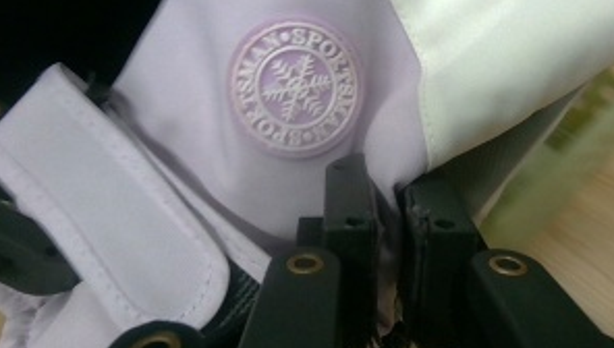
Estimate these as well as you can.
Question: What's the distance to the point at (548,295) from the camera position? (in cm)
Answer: Roughly 6.2 cm.

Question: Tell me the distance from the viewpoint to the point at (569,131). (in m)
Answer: It's roughly 0.260 m from the lens.

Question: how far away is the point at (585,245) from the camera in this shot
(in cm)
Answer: Approximately 22.3 cm.

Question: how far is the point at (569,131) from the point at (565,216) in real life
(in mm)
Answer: Around 58 mm.

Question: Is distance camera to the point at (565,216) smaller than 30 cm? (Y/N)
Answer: Y

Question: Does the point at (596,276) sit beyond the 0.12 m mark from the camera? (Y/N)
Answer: Y

